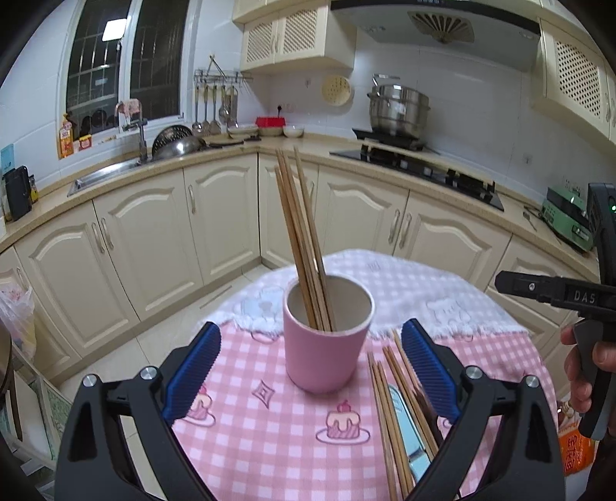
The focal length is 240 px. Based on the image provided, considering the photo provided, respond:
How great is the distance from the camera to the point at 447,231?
2.407 feet

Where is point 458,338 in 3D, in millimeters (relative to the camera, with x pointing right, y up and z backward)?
(227, -122, -297)

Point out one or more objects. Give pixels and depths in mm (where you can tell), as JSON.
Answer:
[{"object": "pink cup", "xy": [326, 339], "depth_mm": 176}, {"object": "sink", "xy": [104, 174]}, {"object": "bag", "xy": [15, 316]}, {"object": "pink checked tablecloth", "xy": [270, 432], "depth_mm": 188}]

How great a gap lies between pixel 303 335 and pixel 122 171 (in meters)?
1.129

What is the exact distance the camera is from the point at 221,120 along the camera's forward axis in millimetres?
1403

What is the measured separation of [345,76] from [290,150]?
0.763m

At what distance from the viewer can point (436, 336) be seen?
29.6 centimetres

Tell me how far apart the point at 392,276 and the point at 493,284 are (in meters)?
0.588

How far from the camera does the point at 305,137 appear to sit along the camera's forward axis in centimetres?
158.7

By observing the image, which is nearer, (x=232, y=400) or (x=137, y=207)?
(x=232, y=400)

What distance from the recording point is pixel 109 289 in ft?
2.525

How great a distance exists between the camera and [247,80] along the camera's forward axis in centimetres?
138.1

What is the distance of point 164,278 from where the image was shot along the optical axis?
3.321 ft

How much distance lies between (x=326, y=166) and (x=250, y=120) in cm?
109.0

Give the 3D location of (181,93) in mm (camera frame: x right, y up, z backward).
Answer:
(-871, 1107, -1136)

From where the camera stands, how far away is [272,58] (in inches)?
43.32

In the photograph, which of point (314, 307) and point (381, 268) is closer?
point (314, 307)
